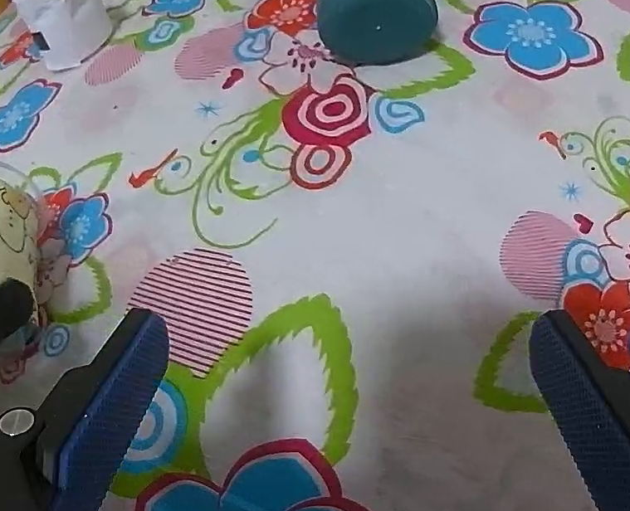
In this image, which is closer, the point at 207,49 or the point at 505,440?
the point at 505,440

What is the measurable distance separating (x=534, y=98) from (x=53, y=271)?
0.252 metres

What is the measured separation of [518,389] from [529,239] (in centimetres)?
6.1

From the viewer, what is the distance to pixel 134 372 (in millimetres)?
102

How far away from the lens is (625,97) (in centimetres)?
21.2

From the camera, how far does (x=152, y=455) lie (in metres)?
0.169

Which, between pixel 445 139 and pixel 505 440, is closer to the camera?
pixel 505 440

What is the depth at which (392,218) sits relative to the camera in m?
0.205

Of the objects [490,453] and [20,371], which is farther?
[20,371]

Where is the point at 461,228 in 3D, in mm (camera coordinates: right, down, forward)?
(57, -10, 194)

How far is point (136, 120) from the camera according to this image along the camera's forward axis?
0.288m

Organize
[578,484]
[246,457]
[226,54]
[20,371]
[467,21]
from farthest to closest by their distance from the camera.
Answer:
[226,54] → [467,21] → [20,371] → [246,457] → [578,484]

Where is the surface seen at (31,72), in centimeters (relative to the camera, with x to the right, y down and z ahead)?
(-25.3, -15.0, 37.8)

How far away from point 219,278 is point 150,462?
0.262 ft

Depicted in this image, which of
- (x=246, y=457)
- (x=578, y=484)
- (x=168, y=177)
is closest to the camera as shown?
(x=578, y=484)

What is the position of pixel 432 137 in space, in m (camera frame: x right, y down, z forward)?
(0.054, -0.053, 0.225)

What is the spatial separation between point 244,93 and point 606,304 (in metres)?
0.214

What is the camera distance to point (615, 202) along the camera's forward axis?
0.597 feet

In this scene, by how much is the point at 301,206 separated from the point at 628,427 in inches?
6.61

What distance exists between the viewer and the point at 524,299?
171 millimetres

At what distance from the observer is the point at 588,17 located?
255mm

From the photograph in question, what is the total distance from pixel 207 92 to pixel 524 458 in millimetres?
251

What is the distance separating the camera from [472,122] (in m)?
0.225
